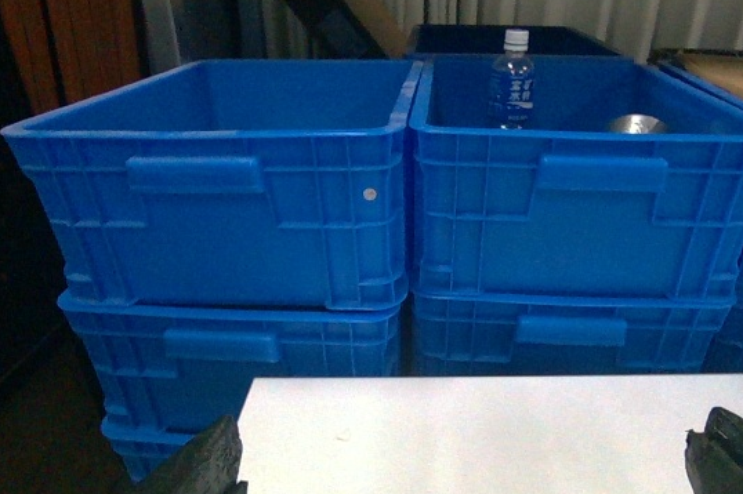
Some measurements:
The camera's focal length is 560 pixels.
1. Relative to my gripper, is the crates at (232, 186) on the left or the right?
The crates at (232, 186)? left.
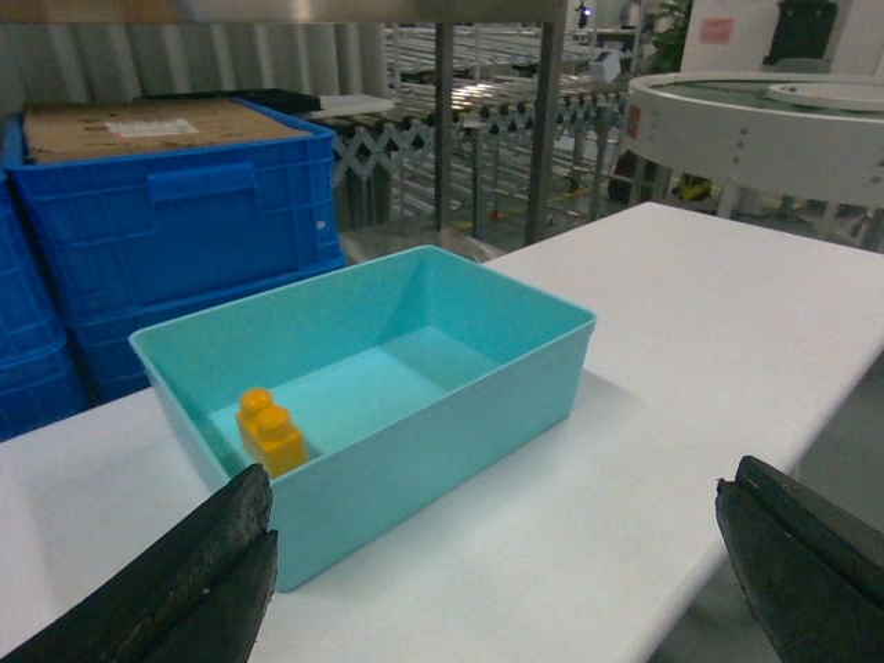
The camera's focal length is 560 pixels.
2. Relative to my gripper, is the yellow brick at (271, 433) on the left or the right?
The yellow brick at (271, 433)? left.
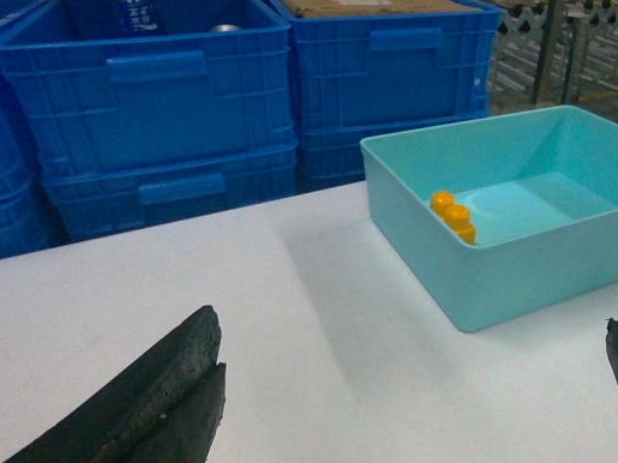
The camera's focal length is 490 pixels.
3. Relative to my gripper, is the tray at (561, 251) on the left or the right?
The tray at (561, 251)? right.
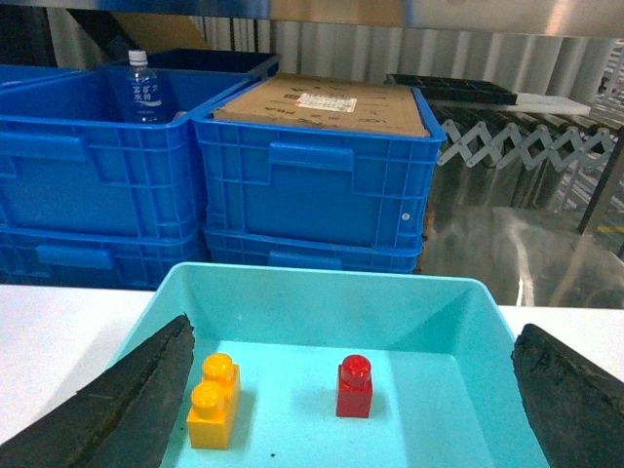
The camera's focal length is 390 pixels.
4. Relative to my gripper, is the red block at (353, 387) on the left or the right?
The red block at (353, 387)? right.
